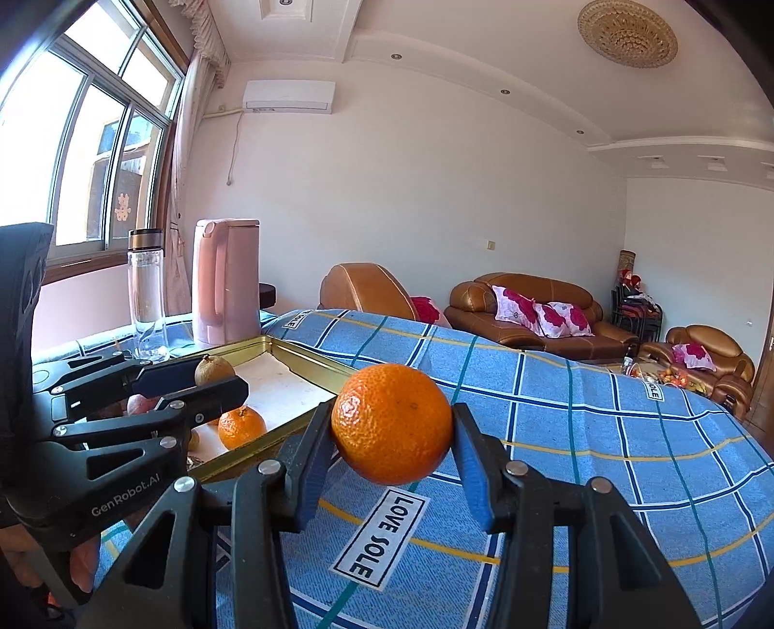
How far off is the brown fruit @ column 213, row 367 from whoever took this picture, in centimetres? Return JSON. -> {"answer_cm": 14.5}
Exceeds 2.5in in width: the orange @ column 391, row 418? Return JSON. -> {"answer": false}
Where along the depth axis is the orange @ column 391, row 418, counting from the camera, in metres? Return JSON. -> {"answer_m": 0.095}
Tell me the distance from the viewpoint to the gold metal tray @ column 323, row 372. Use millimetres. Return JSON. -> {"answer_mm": 365}
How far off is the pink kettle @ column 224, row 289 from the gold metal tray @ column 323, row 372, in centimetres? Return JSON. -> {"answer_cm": 23.2}
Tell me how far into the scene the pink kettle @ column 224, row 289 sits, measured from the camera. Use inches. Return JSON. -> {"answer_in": 16.9}
